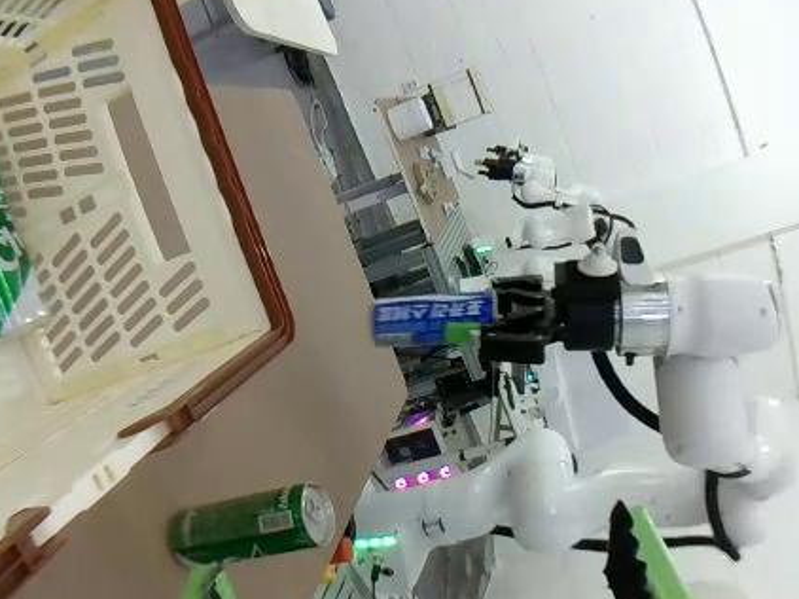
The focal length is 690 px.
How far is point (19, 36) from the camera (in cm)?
35.6
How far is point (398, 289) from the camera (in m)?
2.92
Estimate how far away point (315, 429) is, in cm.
86.6
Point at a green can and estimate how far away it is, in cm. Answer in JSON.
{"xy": [288, 520], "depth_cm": 50.4}
